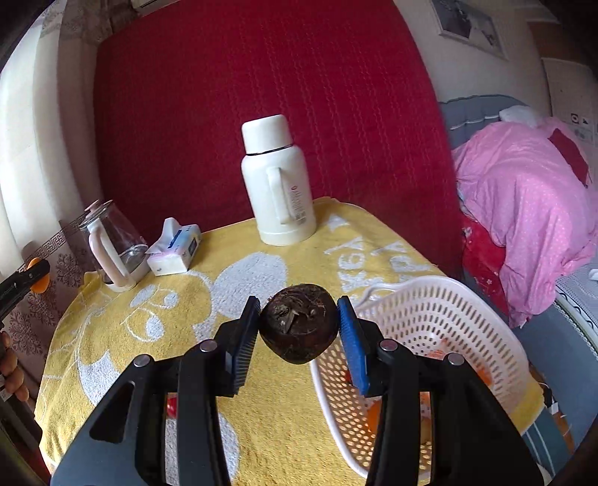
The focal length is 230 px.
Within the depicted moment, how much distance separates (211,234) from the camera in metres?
0.538

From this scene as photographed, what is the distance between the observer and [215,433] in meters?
0.042

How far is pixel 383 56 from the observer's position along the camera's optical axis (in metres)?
0.768

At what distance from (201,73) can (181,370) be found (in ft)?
3.659

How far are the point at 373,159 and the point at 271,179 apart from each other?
709 millimetres

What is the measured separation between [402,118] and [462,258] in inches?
31.50

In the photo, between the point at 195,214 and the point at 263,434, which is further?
the point at 195,214

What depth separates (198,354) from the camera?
6.9cm

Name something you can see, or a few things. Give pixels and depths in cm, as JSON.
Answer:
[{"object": "basket", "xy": [430, 299], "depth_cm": 20.7}, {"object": "dark fruit", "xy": [299, 327], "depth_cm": 10.4}]

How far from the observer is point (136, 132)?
778 millimetres

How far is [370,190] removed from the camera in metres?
0.930

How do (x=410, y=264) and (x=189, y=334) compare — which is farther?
(x=410, y=264)

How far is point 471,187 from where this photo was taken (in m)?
0.929

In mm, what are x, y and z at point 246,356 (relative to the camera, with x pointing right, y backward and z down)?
(-20, -85, 45)

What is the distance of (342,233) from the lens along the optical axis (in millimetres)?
444

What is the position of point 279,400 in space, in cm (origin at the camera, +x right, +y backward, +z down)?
(-1.7, -19.6, 15.9)

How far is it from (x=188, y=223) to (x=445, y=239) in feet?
4.071

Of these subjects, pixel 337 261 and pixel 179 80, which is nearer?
pixel 337 261
